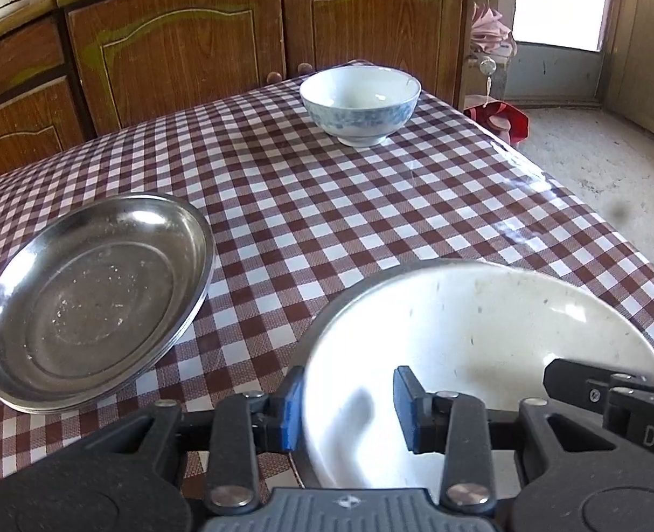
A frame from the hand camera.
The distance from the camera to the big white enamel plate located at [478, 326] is 175 mm.
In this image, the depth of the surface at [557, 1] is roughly 1350 mm.
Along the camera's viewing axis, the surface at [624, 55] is 1448 mm out.
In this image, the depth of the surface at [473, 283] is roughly 174 mm.
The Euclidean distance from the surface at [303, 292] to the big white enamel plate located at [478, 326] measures 132 mm.
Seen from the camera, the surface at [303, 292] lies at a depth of 275 mm.
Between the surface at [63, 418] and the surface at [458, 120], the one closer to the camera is the surface at [63, 418].
